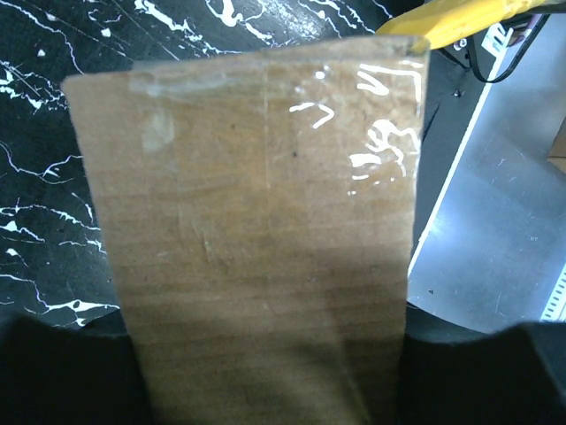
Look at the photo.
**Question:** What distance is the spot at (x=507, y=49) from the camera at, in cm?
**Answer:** 43 cm

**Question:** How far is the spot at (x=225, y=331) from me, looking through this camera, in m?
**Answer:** 0.06 m

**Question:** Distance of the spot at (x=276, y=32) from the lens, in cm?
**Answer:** 32 cm

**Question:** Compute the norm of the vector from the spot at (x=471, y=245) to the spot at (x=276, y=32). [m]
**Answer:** 0.38 m

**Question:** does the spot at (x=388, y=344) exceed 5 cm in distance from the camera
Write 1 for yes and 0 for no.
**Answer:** 1

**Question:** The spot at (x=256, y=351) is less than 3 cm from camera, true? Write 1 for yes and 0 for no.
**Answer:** 0

